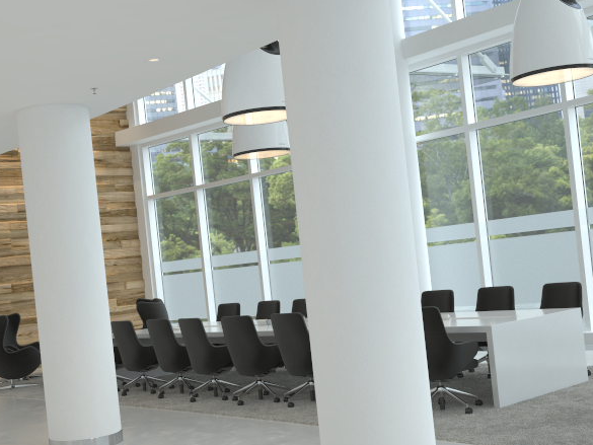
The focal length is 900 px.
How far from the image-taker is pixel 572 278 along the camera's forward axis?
12110 mm

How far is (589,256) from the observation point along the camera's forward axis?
11.9 metres

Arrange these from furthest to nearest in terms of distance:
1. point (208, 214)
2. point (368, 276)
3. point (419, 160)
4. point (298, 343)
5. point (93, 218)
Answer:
1. point (208, 214)
2. point (419, 160)
3. point (298, 343)
4. point (93, 218)
5. point (368, 276)

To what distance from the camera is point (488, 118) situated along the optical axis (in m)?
13.0

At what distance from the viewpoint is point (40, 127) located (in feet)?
26.1

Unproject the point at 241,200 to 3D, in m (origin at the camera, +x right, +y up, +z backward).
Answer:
(-1.04, 0.42, -16.93)

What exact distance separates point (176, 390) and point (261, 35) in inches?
238

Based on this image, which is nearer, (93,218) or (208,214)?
(93,218)

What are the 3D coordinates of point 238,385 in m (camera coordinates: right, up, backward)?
(-0.67, -1.90, -10.35)

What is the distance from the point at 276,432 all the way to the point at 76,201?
8.91ft

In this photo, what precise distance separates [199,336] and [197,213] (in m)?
7.69

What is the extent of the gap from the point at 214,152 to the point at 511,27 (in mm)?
6934

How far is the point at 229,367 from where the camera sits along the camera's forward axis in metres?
10.4

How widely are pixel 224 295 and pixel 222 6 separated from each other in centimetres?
1206

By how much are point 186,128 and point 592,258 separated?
8391 millimetres

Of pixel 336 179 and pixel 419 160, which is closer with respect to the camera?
pixel 336 179

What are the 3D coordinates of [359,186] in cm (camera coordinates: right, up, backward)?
(34, 20, -494)

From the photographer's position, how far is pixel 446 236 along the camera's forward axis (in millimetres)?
13642

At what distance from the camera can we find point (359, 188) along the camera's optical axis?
494 centimetres

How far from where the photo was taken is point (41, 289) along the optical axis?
26.0 feet

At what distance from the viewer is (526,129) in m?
12.6

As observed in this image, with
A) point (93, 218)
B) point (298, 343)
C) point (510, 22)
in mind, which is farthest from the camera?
point (510, 22)
